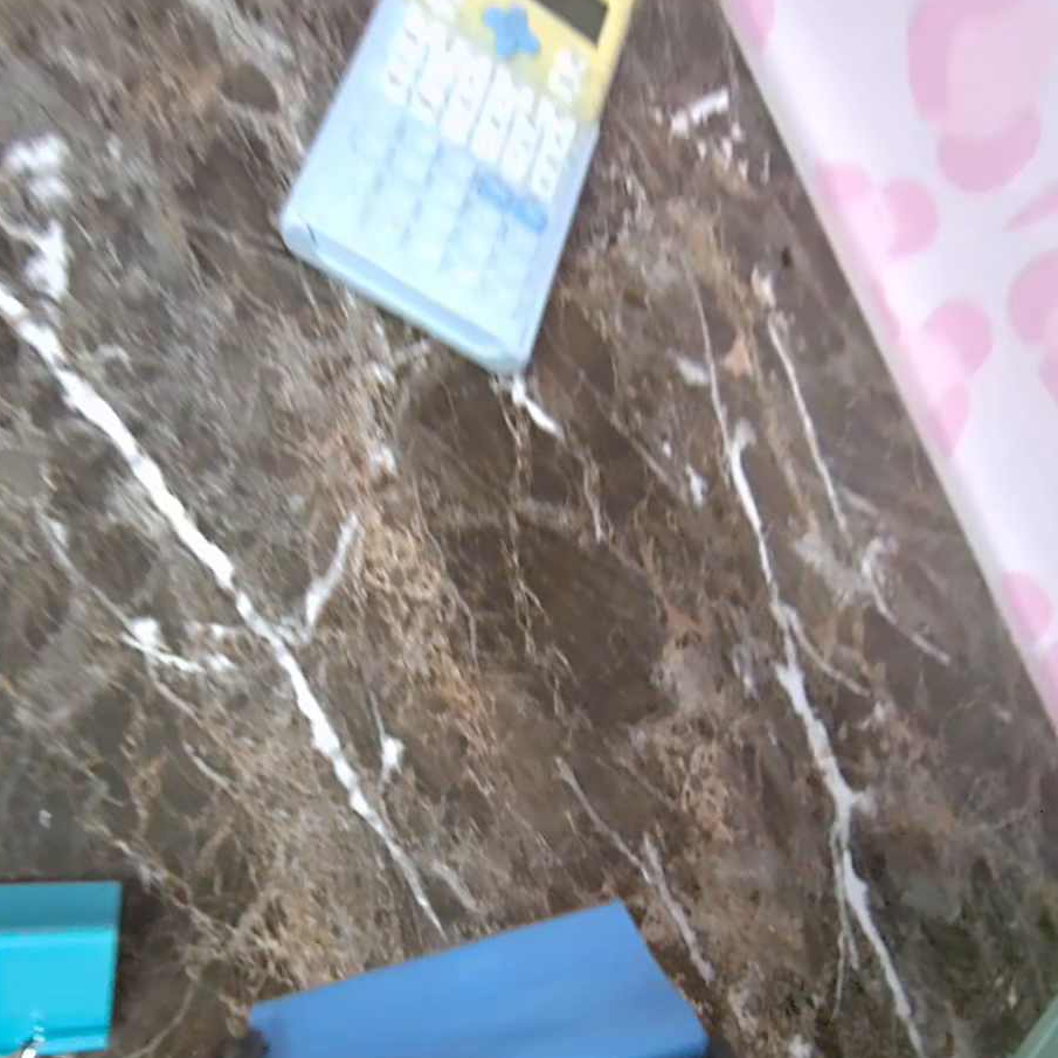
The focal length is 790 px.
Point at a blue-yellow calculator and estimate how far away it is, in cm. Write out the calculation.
Position in the image: (440, 184)
Endpoints: (338, 89), (586, 168)
Span in the image = √((586 − 338)² + (168 − 89)²) = 260 px
Real span ≈ 8.4 cm
Depth = focal length × real span ÷ span in the image = 790 × 8.4 ÷ 260 = 25.5 cm
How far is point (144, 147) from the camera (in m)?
0.23
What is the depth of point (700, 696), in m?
0.27
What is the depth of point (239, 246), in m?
0.23
